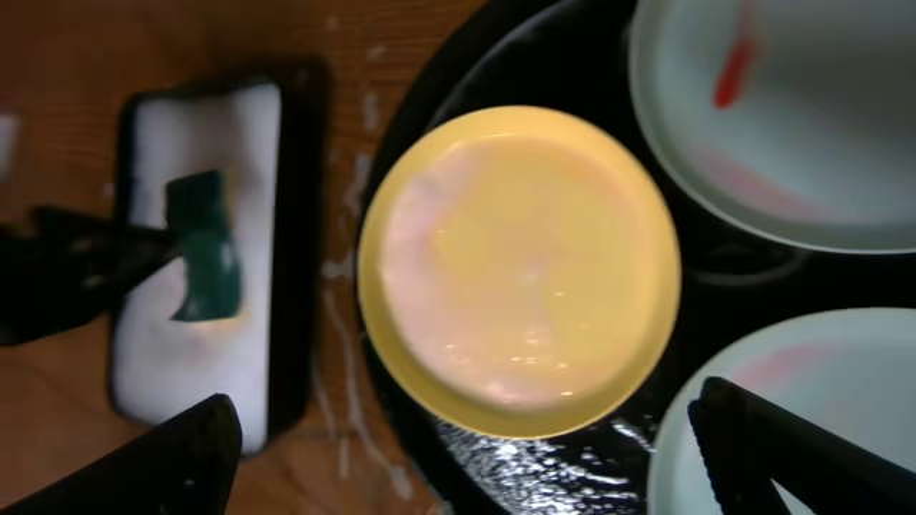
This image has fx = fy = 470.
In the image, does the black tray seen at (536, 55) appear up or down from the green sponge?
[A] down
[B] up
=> B
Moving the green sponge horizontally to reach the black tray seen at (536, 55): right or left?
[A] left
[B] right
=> B
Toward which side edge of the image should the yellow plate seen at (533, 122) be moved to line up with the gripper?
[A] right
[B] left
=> B
